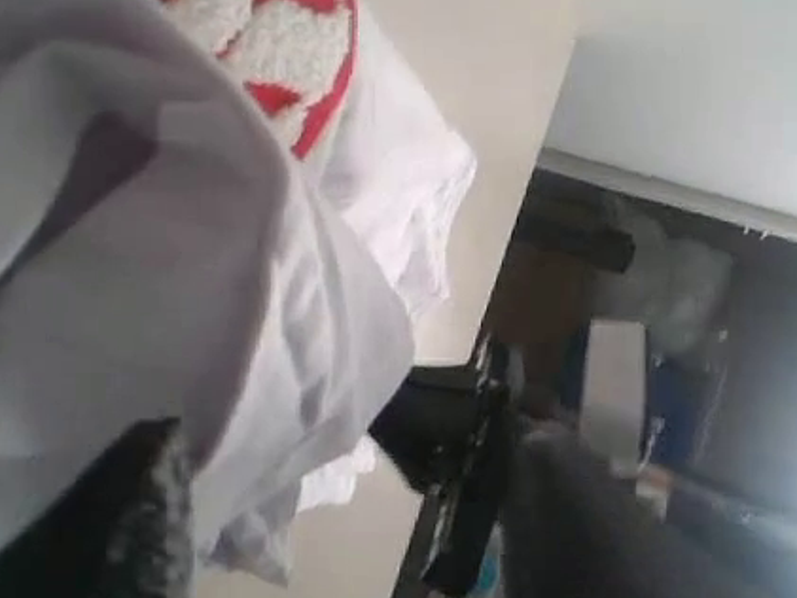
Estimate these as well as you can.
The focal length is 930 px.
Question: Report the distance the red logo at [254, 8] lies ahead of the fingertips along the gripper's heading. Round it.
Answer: 3 inches in the pointing direction.

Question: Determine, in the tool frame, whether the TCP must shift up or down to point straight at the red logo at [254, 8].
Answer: Move the gripper up.

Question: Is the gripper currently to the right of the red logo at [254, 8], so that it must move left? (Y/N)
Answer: Y

